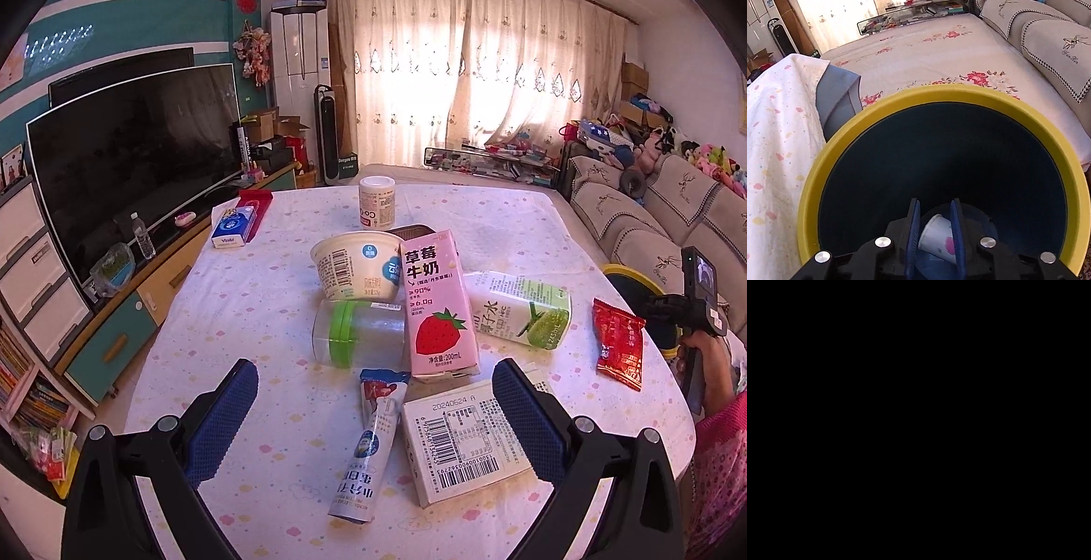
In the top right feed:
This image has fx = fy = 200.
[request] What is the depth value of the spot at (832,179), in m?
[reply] 0.176 m
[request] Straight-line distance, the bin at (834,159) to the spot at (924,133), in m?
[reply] 0.101 m
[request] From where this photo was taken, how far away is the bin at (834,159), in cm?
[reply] 18.0 cm
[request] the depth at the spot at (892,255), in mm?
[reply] 69 mm
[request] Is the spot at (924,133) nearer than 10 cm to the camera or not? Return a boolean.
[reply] False
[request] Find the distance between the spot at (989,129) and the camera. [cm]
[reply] 19.0 cm
